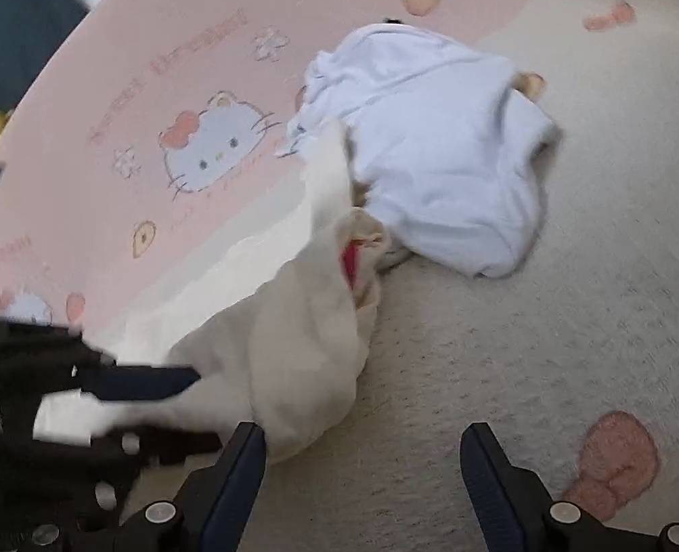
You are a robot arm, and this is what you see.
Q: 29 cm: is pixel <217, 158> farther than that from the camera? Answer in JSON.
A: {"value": true}
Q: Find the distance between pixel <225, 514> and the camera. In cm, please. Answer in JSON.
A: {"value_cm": 7.6}
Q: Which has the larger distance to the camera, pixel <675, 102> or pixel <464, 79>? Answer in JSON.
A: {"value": "pixel <464, 79>"}
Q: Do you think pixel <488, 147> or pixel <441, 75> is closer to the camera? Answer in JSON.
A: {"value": "pixel <488, 147>"}
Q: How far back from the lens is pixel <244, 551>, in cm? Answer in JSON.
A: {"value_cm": 18.5}
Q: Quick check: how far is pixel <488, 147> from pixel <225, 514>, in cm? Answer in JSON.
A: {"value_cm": 20.8}
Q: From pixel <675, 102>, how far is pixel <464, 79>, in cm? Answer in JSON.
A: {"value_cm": 14.8}
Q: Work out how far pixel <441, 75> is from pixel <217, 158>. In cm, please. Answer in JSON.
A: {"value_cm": 41.0}
